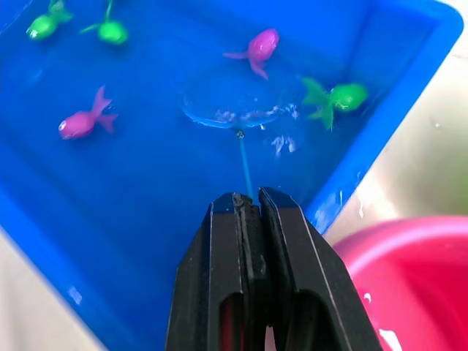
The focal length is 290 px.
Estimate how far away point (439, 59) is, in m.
0.12
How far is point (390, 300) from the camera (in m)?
0.15
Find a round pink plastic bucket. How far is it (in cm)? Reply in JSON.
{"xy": [406, 292], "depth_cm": 15.0}
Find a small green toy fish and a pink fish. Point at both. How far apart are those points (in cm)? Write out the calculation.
Small green toy fish: pixel (345, 98), depth ≈ 17.2 cm
Pink fish: pixel (264, 44), depth ≈ 18.3 cm
Offset across the image ≈ 6.1 cm
Depth offset = 18.3 − 17.2 = 1.1 cm
Straight-line distance = √(offset across the image² + depth offset²) = √(6.1² + 1.1²) = 6.2 cm
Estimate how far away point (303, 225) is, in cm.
6.7
